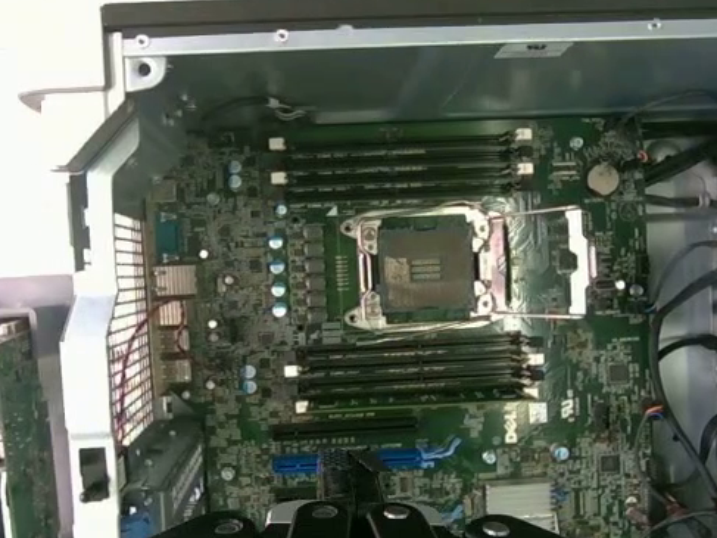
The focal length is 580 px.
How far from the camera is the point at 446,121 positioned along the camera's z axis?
1.184ft

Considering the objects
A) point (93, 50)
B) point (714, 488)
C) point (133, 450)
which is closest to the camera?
point (93, 50)

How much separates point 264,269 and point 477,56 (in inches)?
6.81

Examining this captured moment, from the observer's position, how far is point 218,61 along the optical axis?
218 millimetres

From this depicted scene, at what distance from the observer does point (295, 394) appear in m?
0.35

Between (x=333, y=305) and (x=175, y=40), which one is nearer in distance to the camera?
(x=175, y=40)

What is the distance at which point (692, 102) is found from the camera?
1.164 ft

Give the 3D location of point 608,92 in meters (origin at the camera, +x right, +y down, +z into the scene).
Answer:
(0.136, -0.096, 0.326)

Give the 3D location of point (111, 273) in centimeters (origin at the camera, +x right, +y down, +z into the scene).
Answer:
(-9.4, 0.2, 21.5)

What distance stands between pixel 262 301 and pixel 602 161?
0.746 feet

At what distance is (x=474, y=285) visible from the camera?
365 millimetres

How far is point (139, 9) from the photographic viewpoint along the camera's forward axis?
20.1cm

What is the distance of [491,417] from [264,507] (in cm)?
15.3

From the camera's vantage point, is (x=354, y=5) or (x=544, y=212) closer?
(x=354, y=5)

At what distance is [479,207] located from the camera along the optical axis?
0.36 m

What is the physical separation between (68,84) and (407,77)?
14.5 cm

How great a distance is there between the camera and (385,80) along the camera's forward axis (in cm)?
27.0

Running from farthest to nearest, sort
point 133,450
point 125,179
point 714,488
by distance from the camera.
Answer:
point 714,488 → point 133,450 → point 125,179

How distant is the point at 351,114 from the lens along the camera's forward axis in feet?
1.13

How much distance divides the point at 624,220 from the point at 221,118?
0.26 metres

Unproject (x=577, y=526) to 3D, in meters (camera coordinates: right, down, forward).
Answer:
(0.140, 0.165, 0.372)

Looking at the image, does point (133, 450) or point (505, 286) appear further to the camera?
point (505, 286)

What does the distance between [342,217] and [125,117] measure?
0.544 ft
